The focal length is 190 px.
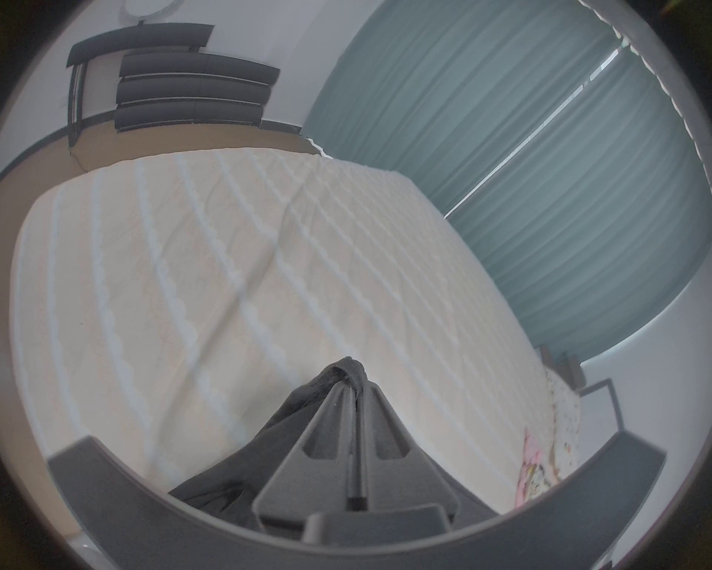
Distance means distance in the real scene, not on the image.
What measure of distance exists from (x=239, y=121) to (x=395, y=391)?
85.48 inches

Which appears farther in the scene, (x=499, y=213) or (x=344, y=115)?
(x=344, y=115)

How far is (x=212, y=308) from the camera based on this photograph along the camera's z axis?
7.02 inches

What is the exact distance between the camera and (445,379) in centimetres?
32.2

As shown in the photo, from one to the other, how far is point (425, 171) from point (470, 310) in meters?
1.21

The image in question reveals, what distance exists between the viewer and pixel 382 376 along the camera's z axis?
0.835 feet

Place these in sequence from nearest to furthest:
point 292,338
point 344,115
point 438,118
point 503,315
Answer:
point 292,338 < point 503,315 < point 438,118 < point 344,115

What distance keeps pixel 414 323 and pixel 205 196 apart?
42.2 centimetres

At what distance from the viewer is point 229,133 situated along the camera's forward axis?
111.2cm

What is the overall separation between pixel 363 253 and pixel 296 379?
0.864 ft

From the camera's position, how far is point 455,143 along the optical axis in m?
1.08

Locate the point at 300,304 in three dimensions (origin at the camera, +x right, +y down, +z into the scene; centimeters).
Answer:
(-7.1, 2.6, 24.6)

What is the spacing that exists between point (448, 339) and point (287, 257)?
14.42 inches

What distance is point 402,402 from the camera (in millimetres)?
248

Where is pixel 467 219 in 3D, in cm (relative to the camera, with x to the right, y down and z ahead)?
(81.0, -47.0, 123.5)

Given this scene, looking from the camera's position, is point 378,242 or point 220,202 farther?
point 378,242

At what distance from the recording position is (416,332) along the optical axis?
343 mm

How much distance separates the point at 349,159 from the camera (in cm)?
160.3

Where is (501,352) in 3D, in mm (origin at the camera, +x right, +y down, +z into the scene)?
(507, 237, 547)

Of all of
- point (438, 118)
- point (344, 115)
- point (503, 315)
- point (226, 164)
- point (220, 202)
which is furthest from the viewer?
point (344, 115)

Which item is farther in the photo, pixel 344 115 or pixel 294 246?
pixel 344 115

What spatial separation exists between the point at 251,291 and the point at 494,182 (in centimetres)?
151.6

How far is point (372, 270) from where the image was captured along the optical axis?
36.5 cm
